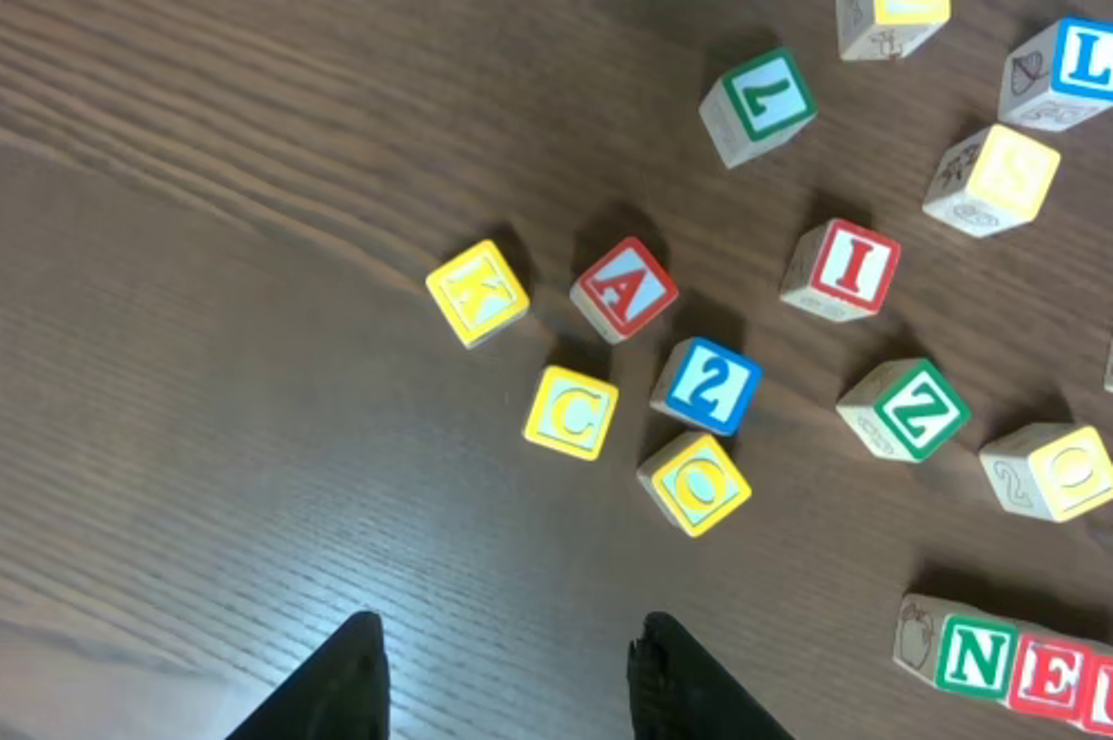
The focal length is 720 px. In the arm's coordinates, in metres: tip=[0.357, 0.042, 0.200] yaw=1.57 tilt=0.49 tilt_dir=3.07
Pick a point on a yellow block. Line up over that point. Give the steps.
Yellow block: pixel (477, 289)
Spot straight below the gripper: (481, 497)
Error right in the image: about -0.003 m
Error up in the image: about 0.082 m
Image right, in the arm's axes = (cos(yaw), sin(yaw)) = (cos(1.57), sin(1.57)) = (0.001, 1.000)
Image up, in the arm's axes = (-sin(yaw), cos(yaw)) = (-1.000, 0.001)
Move = error right * image right + error up * image up = -0.003 * (0.001, 1.000) + 0.082 * (-1.000, 0.001) = (-0.082, -0.003) m
Goal = tip + move = (0.357, 0.042) + (-0.082, -0.003) = (0.275, 0.039) m
Distance to move = sqrt((-0.082)^2 + (-0.003)^2) = 0.082 m
Lined up before moving (within 0.02 m)? 0.082 >= 0.02, so no
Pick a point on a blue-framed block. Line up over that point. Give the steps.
Blue-framed block: pixel (692, 399)
Spot straight below the gripper: (481, 497)
Error right in the image: about 0.080 m
Error up in the image: about 0.041 m
Image right, in the arm's axes = (cos(yaw), sin(yaw)) = (cos(1.57), sin(1.57)) = (0.001, 1.000)
Image up, in the arm's axes = (-sin(yaw), cos(yaw)) = (-1.000, 0.001)
Move = error right * image right + error up * image up = 0.080 * (0.001, 1.000) + 0.041 * (-1.000, 0.001) = (-0.041, 0.080) m
Goal = tip + move = (0.357, 0.042) + (-0.041, 0.080) = (0.316, 0.122) m
Distance to move = sqrt((-0.041)^2 + 0.080^2) = 0.090 m
Lined up before moving (within 0.02 m)? 0.090 >= 0.02, so no
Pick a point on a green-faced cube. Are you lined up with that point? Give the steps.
Green-faced cube: pixel (757, 109)
Spot straight below the gripper: (481, 497)
Error right in the image: about 0.104 m
Error up in the image: about 0.153 m
Image right, in the arm's axes = (cos(yaw), sin(yaw)) = (cos(1.57), sin(1.57)) = (0.001, 1.000)
Image up, in the arm's axes = (-sin(yaw), cos(yaw)) = (-1.000, 0.001)
Move = error right * image right + error up * image up = 0.104 * (0.001, 1.000) + 0.153 * (-1.000, 0.001) = (-0.153, 0.104) m
Goal = tip + move = (0.357, 0.042) + (-0.153, 0.104) = (0.204, 0.146) m
Distance to move = sqrt((-0.153)^2 + 0.104^2) = 0.185 m
Lined up (within 0.02 m)? 0.185 >= 0.02, so no
